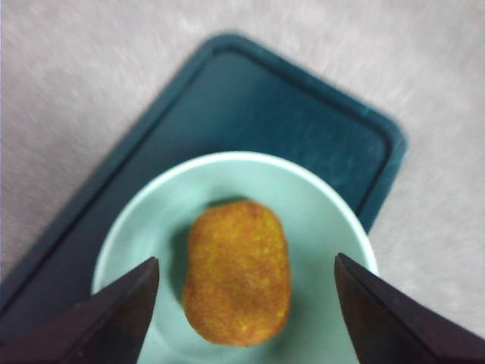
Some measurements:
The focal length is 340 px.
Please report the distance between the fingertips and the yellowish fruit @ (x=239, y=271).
40 millimeters
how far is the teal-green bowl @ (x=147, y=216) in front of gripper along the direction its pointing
48 millimeters
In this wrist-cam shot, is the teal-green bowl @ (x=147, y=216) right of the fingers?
no
